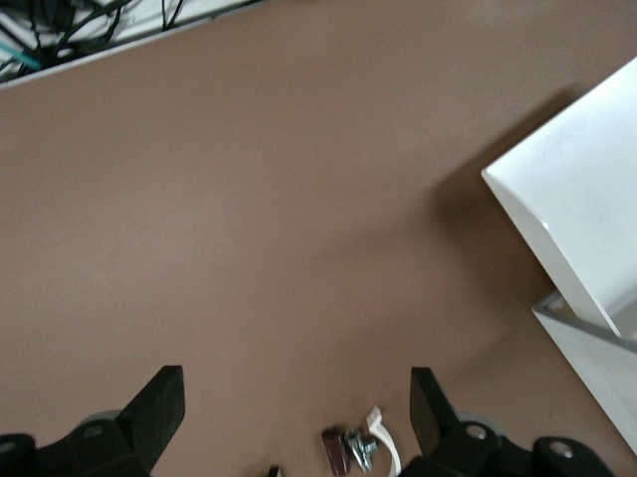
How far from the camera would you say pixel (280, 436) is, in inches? 21.8 in.
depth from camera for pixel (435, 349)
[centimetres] 55.9 cm.
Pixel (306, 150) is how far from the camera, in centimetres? 51.9 cm.
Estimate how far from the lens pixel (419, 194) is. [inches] 21.1 in.
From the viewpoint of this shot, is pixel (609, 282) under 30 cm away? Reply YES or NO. NO.
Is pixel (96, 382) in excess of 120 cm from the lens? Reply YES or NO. NO.
